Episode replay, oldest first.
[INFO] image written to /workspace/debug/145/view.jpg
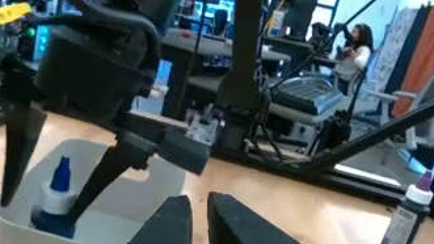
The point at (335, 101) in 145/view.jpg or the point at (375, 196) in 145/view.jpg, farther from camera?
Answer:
That's the point at (335, 101) in 145/view.jpg.
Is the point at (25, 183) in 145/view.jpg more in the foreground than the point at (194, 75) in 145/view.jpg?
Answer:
yep
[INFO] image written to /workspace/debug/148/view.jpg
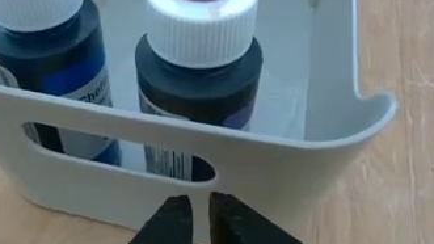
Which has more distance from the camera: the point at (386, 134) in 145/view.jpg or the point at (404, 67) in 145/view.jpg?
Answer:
My answer is the point at (404, 67) in 145/view.jpg.
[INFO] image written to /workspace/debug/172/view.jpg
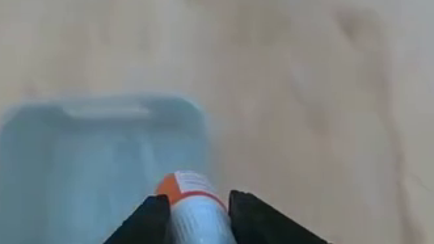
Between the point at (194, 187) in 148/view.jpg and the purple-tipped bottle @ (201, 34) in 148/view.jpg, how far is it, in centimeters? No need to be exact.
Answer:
I'd say 5 centimetres.
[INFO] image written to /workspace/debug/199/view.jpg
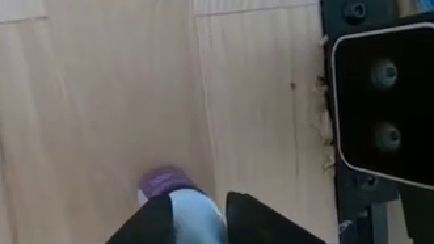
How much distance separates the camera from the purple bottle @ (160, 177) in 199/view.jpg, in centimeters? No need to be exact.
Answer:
Estimated at 14 centimetres.
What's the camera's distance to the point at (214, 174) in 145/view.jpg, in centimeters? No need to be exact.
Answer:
The point at (214, 174) in 145/view.jpg sits about 70 centimetres away.
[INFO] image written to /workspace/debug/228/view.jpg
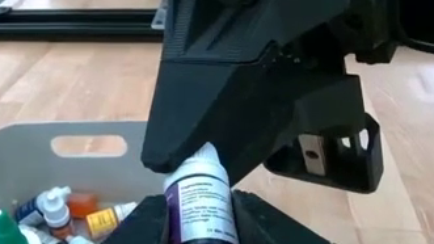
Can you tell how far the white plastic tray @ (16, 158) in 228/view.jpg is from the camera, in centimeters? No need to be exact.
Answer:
30 centimetres from the camera.
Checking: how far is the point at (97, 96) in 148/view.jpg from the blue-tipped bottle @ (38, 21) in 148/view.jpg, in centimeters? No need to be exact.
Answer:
Approximately 3 centimetres.
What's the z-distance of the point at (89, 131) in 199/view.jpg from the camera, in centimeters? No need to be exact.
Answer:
I'd say 13 centimetres.
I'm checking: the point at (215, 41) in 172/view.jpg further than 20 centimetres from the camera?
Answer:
yep
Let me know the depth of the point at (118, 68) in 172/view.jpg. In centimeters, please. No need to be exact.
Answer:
Maybe 34 centimetres.
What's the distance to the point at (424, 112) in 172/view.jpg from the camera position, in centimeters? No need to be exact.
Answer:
It's 33 centimetres away.
